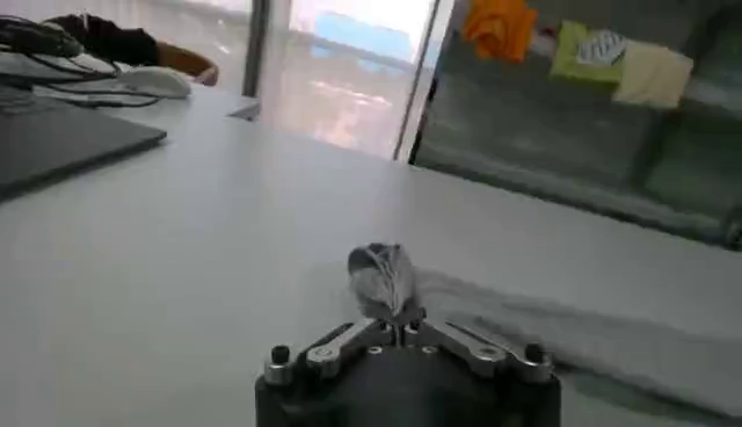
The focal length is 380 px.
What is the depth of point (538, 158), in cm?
141.6
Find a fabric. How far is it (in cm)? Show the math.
Pixel: (499, 27)
Endpoints: (464, 25), (531, 32)
Apparent size = sqrt((531 - 464)^2 + (32 - 25)^2) = 67 px
Actual size: about 17.9 cm
Distance from the camera = focal length * actual size / apparent size = 380 * 17.9 / 67 = 101.5 cm
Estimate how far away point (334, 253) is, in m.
0.299
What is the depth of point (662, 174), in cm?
137.6
